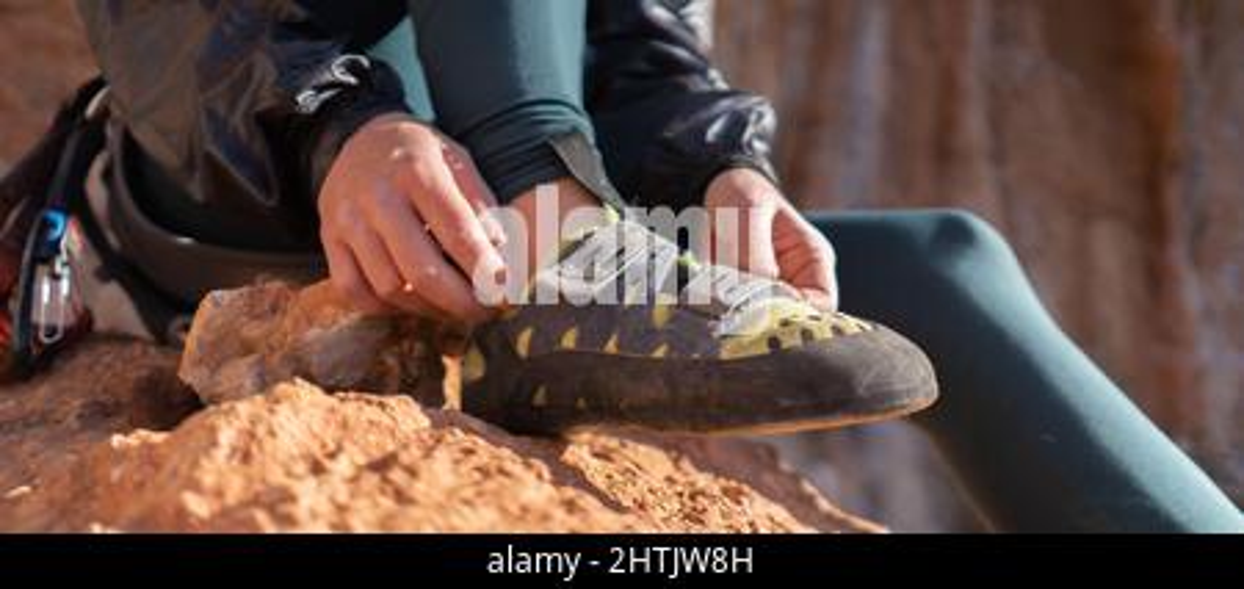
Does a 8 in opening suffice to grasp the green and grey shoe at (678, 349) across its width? Yes.
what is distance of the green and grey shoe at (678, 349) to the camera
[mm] About 1107 mm.
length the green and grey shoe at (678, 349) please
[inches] About 9.4 in.
